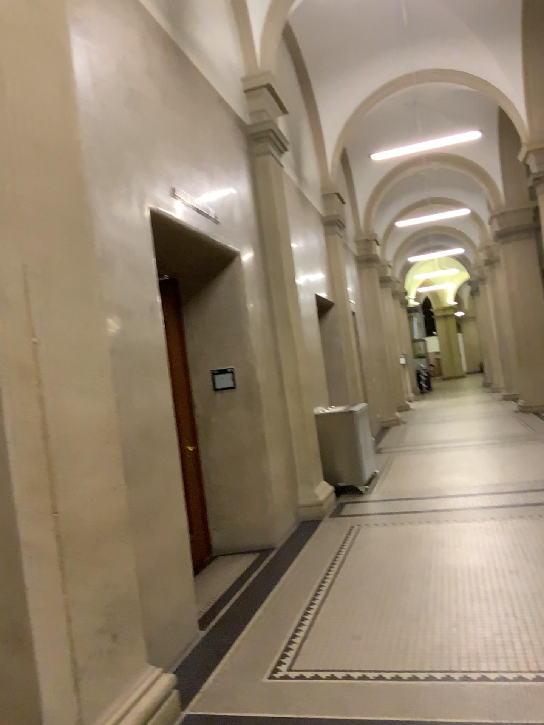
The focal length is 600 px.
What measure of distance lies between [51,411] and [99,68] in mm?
2149

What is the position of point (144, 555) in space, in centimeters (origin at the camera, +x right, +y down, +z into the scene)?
(-67, 107, 321)

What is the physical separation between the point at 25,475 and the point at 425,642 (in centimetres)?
221

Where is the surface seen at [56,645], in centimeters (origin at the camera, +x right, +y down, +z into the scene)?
(-82, 111, 230)

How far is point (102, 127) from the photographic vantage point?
11.1 feet

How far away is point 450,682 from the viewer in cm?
275

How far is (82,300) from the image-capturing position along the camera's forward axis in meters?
2.64

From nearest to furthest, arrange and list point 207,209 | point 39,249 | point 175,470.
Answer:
point 39,249, point 175,470, point 207,209

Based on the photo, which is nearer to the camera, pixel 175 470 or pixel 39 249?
pixel 39 249

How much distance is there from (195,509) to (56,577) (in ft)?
7.07

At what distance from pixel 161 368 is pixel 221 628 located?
1647mm

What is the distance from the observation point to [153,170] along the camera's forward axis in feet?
13.1

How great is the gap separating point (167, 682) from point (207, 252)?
3.19 metres

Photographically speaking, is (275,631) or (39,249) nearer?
(39,249)

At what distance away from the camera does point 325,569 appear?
4453 millimetres

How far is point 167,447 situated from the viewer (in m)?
3.47

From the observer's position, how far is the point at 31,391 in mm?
2377

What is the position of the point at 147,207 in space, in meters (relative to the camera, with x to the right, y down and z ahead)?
(-0.79, -0.95, 3.86)

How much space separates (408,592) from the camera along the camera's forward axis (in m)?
3.86

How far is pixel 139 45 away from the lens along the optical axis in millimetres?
4023

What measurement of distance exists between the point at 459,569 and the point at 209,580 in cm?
177

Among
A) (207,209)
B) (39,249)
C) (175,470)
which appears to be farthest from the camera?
(207,209)
